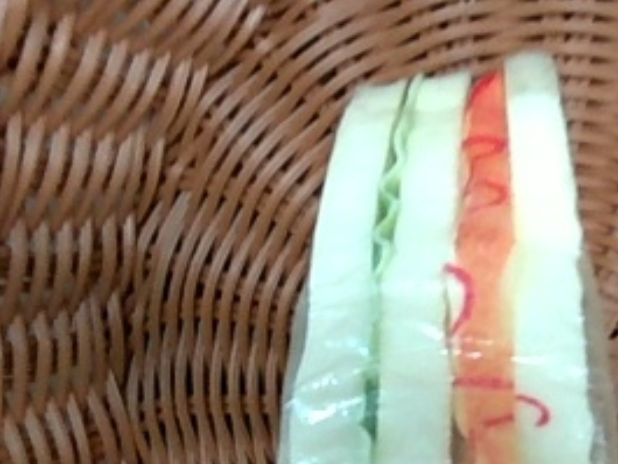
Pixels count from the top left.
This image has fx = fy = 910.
The range from the camera to the point at (187, 190) is 23.3 centimetres.
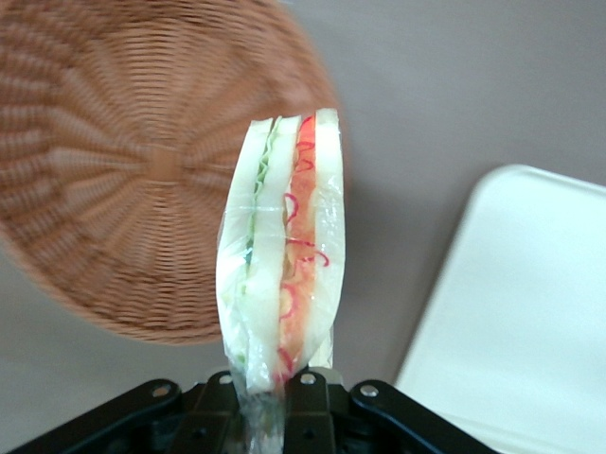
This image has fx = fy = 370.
The range from the camera to the point at (458, 150) is 29.0 centimetres.
